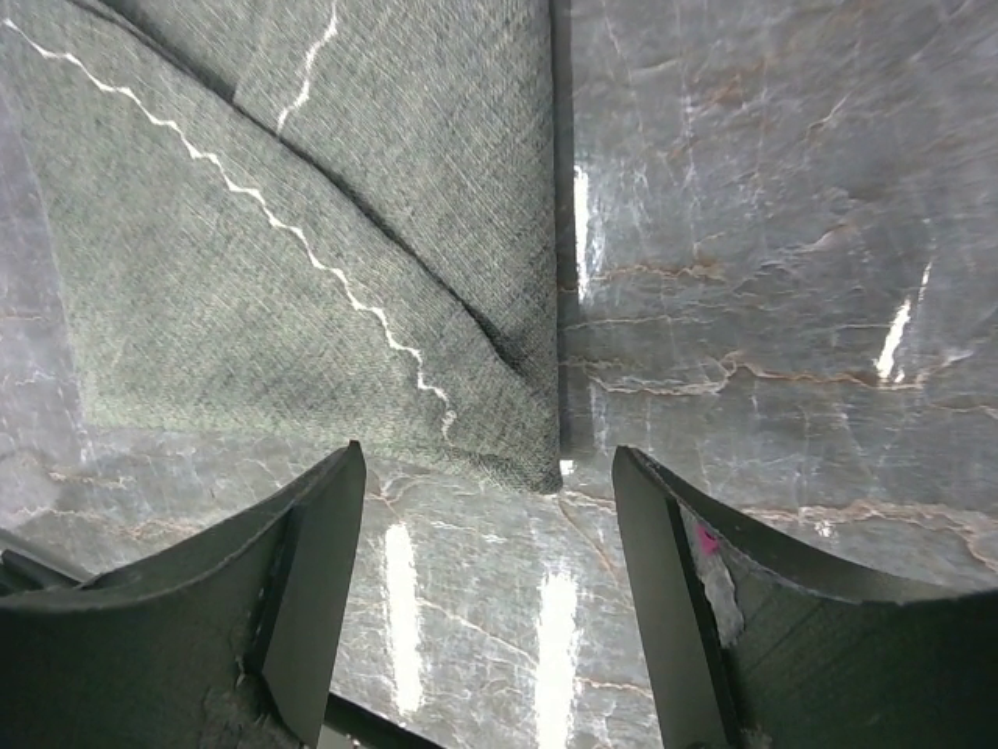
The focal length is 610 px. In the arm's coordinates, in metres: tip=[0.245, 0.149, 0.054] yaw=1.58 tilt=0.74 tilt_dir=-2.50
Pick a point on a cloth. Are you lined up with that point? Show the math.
Cloth: at (300, 194)
Going straight down, the gripper lands at: (525, 431)
Gap right in the picture ≈ -0.088 m
Gap up in the picture ≈ 0.063 m
Picture right, in the arm's axes = (cos(yaw), sin(yaw)) = (cos(1.58), sin(1.58)) = (-0.009, 1.000)
Picture up, in the arm's axes = (-sin(yaw), cos(yaw)) = (-1.000, -0.009)
Move = gap right · picture right + gap up · picture up = -0.088 · (-0.009, 1.000) + 0.063 · (-1.000, -0.009) = (-0.062, -0.089) m
Goal = tip + move = (0.245, 0.149) + (-0.062, -0.089) = (0.183, 0.060) m
Length of the move = √((-0.062)² + (-0.089)²) = 0.108 m
Lined up (within 0.02 m)? 0.108 ≥ 0.02, so no
